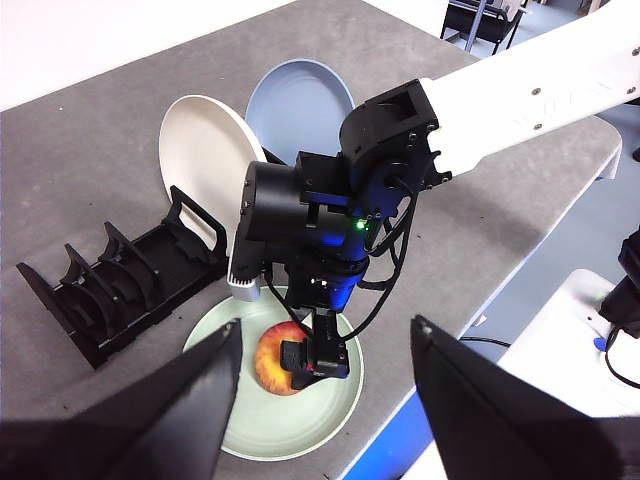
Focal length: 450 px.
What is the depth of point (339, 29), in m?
1.02
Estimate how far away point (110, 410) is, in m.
0.08
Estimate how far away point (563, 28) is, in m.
0.29
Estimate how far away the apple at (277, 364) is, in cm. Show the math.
Actual size ≈ 7.4 cm
Opposite edges: (274, 393), (282, 322)
Size in pixels = √((282 - 274)² + (393 - 322)²) = 71 px
Distance from the camera = focal length × actual size / size in pixels = 450 × 7.4 / 71 = 46.9 cm
